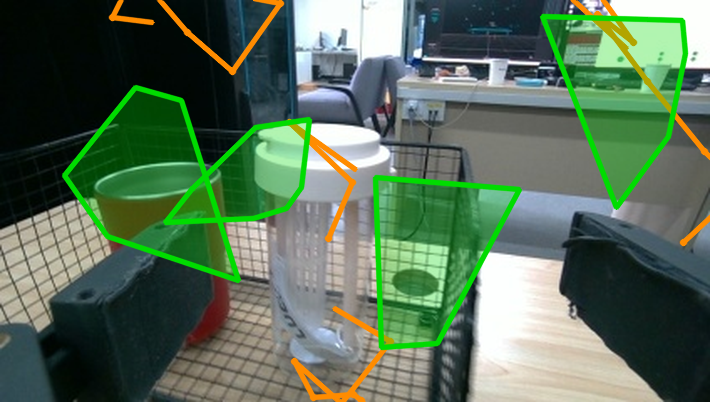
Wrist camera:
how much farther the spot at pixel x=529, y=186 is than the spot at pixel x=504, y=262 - 1.1 m
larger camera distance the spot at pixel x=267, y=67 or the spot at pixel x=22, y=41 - the spot at pixel x=267, y=67
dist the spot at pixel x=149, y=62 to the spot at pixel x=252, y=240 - 1.2 m
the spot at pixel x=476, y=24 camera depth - 1.7 m
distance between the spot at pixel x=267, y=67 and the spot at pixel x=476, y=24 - 1.0 m
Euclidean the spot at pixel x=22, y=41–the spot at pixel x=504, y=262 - 1.5 m
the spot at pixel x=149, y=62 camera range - 1.3 m
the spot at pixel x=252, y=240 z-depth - 0.5 m
